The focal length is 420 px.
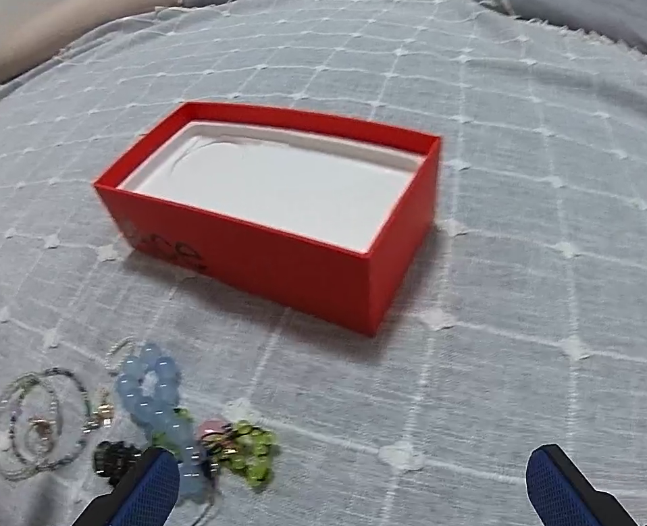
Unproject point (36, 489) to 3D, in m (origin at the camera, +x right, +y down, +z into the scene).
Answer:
(-0.154, 0.108, 0.155)

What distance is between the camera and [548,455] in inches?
3.47

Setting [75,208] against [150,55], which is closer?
[75,208]

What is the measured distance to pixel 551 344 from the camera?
7.02 inches

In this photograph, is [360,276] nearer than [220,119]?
Yes

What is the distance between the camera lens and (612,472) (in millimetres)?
132

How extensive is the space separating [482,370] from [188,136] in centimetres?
23.3

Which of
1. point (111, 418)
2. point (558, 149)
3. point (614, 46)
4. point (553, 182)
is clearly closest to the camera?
point (111, 418)

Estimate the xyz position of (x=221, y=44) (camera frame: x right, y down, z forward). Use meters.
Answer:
(-0.149, -0.318, 0.529)

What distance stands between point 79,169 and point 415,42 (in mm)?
403

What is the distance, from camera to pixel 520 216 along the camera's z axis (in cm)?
24.1

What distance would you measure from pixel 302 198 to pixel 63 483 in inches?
7.46

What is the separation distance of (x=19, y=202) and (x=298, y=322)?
0.337 m

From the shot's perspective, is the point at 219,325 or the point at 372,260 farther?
the point at 219,325

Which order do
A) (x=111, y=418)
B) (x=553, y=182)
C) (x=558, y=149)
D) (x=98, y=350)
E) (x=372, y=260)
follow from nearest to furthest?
(x=372, y=260), (x=111, y=418), (x=98, y=350), (x=553, y=182), (x=558, y=149)

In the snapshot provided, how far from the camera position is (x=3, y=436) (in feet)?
0.579

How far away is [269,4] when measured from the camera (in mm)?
655

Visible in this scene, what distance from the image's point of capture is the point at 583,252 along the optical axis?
0.708ft

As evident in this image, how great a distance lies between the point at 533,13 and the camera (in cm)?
54.7

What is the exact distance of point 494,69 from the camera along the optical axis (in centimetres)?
38.8

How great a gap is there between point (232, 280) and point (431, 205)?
0.115m

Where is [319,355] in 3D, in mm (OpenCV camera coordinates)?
(-2, 43, 191)

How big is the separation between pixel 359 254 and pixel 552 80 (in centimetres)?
36.3
